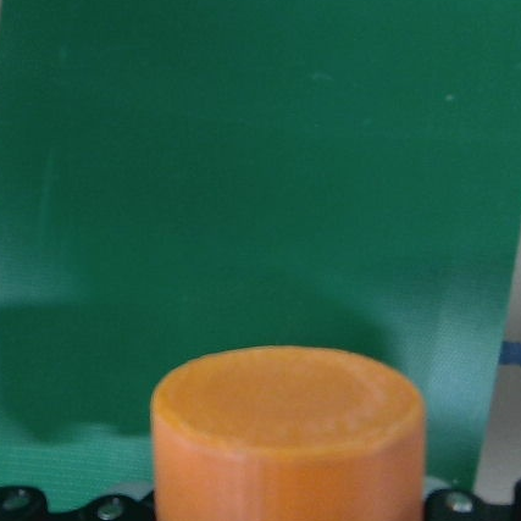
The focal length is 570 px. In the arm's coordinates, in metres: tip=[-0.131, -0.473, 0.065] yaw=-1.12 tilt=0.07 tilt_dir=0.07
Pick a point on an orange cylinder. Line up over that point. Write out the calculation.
Orange cylinder: at (281, 441)
Going straight down, the gripper lands at: (263, 447)
Offset right in the picture ≈ -0.001 m
Offset up in the picture ≈ 0.024 m
Picture right, in the arm's axes = (cos(yaw), sin(yaw)) = (cos(-1.12), sin(-1.12)) = (0.436, -0.900)
Picture up, in the arm's axes = (-sin(yaw), cos(yaw)) = (0.900, 0.436)
Move = offset right · picture right + offset up · picture up = -0.001 · (0.436, -0.900) + 0.024 · (0.900, 0.436) = (0.021, 0.011) m
New position = tip + move = (-0.131, -0.473) + (0.021, 0.011) = (-0.110, -0.462) m
Length of the move = √(0.021² + 0.011²) = 0.024 m
Lined up before moving (within 0.02 m)? 0.024 ≥ 0.02, so no
